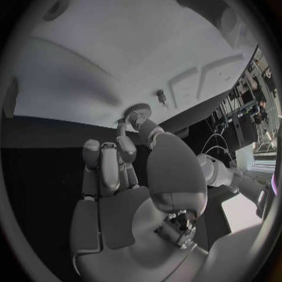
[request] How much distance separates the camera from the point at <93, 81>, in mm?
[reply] 74
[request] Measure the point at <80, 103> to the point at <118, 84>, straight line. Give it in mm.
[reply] 62
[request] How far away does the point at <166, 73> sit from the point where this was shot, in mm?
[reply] 96
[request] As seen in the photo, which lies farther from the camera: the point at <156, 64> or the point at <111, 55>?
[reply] point at <156, 64>
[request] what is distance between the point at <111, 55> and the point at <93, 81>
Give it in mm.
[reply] 39
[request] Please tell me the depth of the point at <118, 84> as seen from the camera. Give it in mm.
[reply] 93
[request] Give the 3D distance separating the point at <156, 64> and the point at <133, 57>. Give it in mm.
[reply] 35
